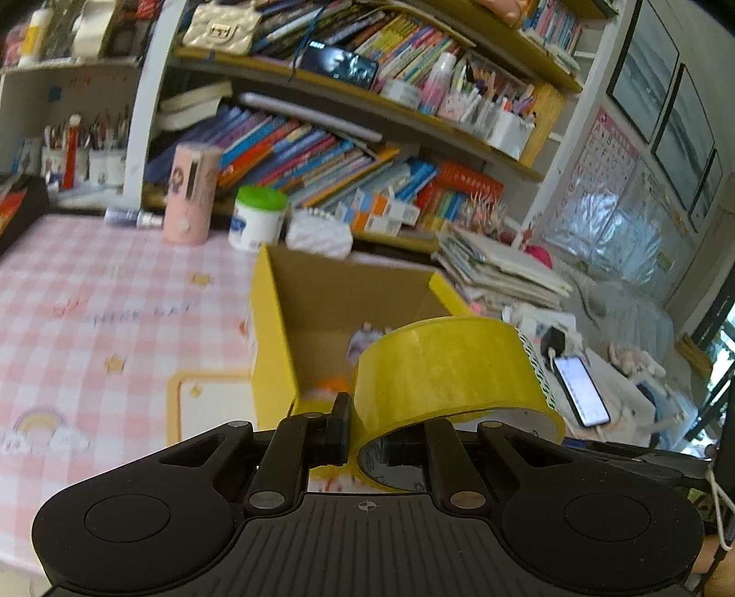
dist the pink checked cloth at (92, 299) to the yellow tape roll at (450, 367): 45.2 centimetres
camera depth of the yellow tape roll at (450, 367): 11.4 centimetres
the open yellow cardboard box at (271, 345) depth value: 26.9 centimetres
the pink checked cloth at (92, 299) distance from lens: 34.1 centimetres
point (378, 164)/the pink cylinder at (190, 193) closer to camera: the pink cylinder at (190, 193)
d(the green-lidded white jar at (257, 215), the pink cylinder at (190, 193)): 12.1 centimetres
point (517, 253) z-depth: 80.7 centimetres
